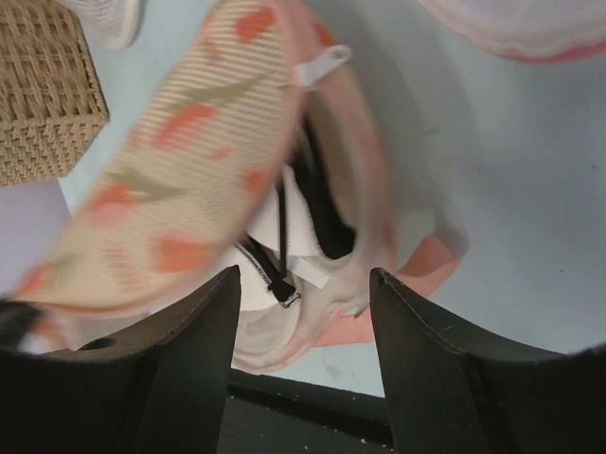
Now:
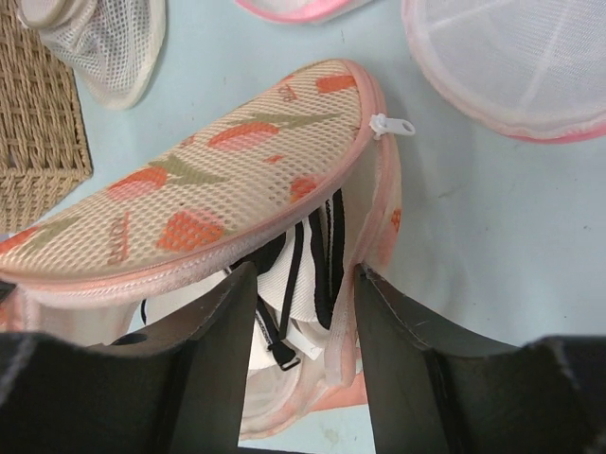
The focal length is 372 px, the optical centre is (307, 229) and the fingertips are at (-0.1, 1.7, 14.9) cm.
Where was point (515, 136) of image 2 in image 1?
[507, 56]
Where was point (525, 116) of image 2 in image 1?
[518, 28]
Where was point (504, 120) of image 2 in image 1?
[492, 35]
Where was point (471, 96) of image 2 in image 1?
[454, 6]
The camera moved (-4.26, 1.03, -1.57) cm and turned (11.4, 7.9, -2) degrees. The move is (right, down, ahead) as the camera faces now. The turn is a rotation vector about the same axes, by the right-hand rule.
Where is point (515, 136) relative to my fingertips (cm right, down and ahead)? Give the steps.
In image 1: (507, 56)
Lens distortion: small
With the camera's turn undone = (507, 56) rotated by (-11.4, -7.9, 2) degrees = (439, 152)
Shift in x = 439 - 515 = -76 px
Pixels from centre = 439 - 307 = 132 px
Depth = (focal length · move right - pixels from centre · move ahead) / shift = (372 · (-4.26) - 132 · (-1.57)) / (-76) = (-1584.72 - (-207.24)) / (-76) = -1377.48 / (-76) = 18.1 cm
Right of the camera ≈ 10.3 cm
Down from the camera ≈ -4.6 cm
From the fingertips = (right, down, depth) - fingertips = (10.3, -4.6, 18.1) - (-0.1, 1.7, 14.9) = (10.4, -6.3, 3.2) cm
Is that point where the fingertips would close? no
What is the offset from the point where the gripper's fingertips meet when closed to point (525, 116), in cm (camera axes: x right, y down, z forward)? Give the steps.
In image 1: (518, 28)
Lens distortion: small
With the camera's turn undone = (518, 28) rotated by (-11.4, -7.9, 2) degrees = (447, 130)
Shift in x = 447 - 525 = -78 px
Pixels from centre = 447 - 307 = 140 px
Depth = (focal length · move right - pixels from centre · move ahead) / shift = (372 · (-4.26) - 140 · (-1.57)) / (-78) = (-1584.72 - (-219.8)) / (-78) = -1364.92 / (-78) = 17.5 cm
Right of the camera ≈ 10.4 cm
Down from the camera ≈ -5.4 cm
From the fingertips = (right, down, depth) - fingertips = (10.4, -5.4, 17.5) - (-0.1, 1.7, 14.9) = (10.5, -7.1, 2.6) cm
Is that point where the fingertips would close? no
